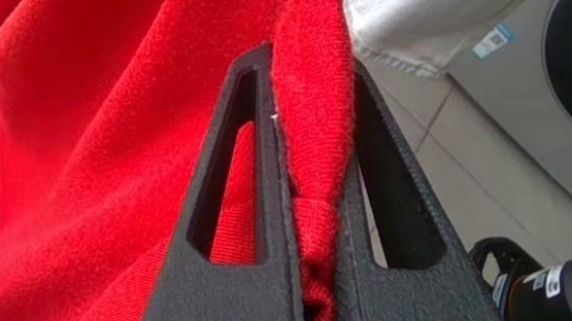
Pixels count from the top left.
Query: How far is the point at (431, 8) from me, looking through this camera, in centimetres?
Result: It's about 79.9 cm away.
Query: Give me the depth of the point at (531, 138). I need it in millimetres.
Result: 1565 mm.
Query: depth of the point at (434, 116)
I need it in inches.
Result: Looks like 60.7 in.
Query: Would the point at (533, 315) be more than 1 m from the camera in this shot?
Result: no
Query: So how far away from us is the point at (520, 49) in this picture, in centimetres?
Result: I'd estimate 143.0 cm.
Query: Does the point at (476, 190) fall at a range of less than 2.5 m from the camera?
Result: yes
